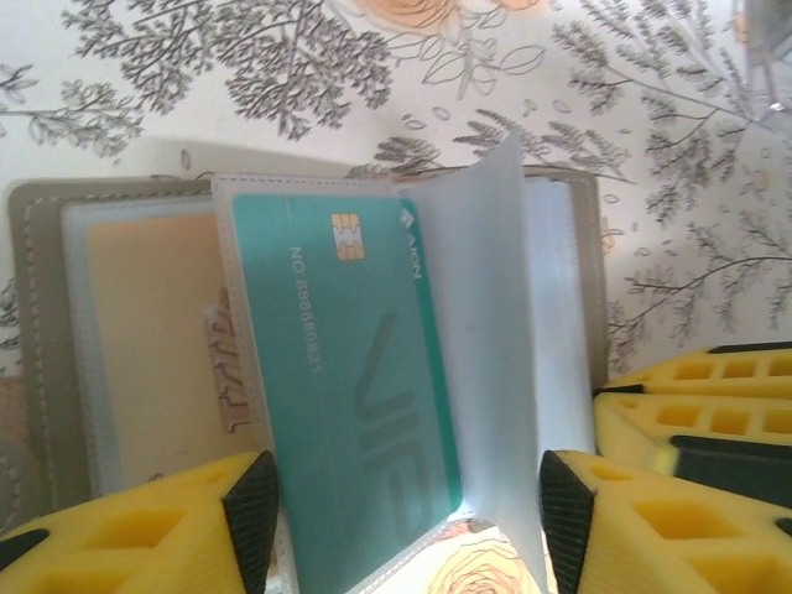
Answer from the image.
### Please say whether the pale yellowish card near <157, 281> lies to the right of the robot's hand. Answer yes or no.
no

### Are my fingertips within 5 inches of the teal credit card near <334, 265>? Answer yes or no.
yes

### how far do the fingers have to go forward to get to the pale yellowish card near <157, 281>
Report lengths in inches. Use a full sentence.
To be level with the pale yellowish card near <157, 281>, the gripper must still advance 1.4 inches.

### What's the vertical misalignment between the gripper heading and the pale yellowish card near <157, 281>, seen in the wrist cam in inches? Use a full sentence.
Aligning the fingers with the pale yellowish card near <157, 281>, as seen in the wrist camera, takes a vertical move of 1.0 inches up.

